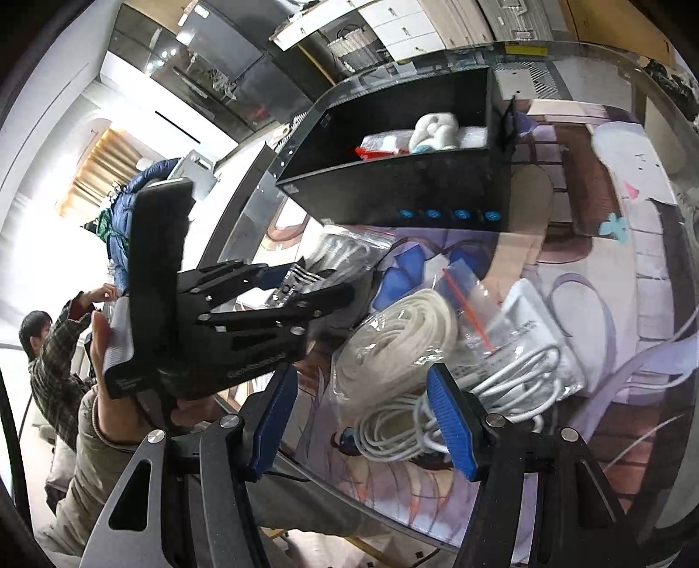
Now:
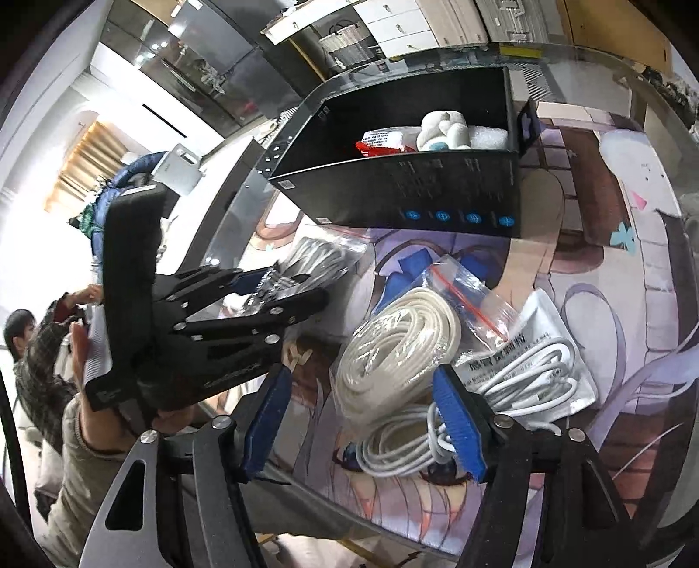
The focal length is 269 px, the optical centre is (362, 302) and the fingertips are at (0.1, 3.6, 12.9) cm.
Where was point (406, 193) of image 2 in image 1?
[400, 193]
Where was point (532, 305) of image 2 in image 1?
[515, 293]
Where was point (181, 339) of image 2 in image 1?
[205, 330]
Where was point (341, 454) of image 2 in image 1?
[338, 438]
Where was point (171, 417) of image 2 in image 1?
[190, 408]
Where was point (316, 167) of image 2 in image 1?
[316, 172]
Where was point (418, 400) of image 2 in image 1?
[413, 392]
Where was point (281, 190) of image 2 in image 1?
[287, 194]
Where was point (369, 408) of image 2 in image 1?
[367, 397]
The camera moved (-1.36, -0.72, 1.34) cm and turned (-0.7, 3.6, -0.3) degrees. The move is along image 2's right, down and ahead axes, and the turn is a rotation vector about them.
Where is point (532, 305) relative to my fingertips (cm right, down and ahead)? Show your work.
Match in image 1: (515, 293)
Lens distortion: too large to triangulate
Estimated depth ≈ 12.0 cm
Right of the camera ≈ 8.9 cm
Down from the camera ≈ 0.2 cm
Offset = (right, down, depth) - fingertips = (8.9, 0.2, 12.0) - (0.1, 3.6, 12.9) = (8.8, -3.4, -0.9) cm
If I closed now, would that point be between the fingertips? no
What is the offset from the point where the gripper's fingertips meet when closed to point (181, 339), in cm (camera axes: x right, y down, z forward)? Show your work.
Match in image 1: (205, 330)
Lens distortion: too large to triangulate
Estimated depth ≈ 11.5 cm
Right of the camera ≈ -9.3 cm
Down from the camera ≈ 1.9 cm
Offset = (right, down, depth) - fingertips = (-9.3, 1.9, 11.5) - (0.1, 3.6, 12.9) = (-9.4, -1.7, -1.4) cm
If I closed now, would that point be between the fingertips? no
